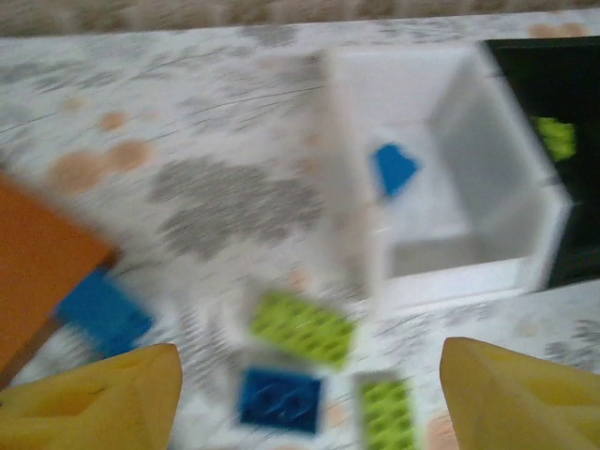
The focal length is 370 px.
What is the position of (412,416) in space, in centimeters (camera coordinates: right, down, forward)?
(6.8, 11.9, 22.6)

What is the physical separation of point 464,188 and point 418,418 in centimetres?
17.2

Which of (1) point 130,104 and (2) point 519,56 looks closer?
(2) point 519,56

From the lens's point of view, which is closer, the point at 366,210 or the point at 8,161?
the point at 366,210

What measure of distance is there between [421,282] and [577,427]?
0.546ft

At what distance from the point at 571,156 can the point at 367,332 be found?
0.25m

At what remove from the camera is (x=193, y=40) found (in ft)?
1.15

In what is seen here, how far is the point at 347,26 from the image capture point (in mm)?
382

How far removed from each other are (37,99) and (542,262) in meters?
0.40

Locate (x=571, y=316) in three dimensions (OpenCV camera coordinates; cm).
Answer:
(19.9, 6.7, 26.8)

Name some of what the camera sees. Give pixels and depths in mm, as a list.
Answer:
- small blue plastic brick (278, 398): 207 mm

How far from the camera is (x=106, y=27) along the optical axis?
1.161 feet

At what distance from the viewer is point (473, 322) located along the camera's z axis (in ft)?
0.85

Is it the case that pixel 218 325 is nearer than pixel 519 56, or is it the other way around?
pixel 218 325

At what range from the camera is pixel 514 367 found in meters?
0.07

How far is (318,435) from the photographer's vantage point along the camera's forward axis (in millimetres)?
200

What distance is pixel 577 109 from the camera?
1.040 ft

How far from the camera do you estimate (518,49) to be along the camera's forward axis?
0.27 m
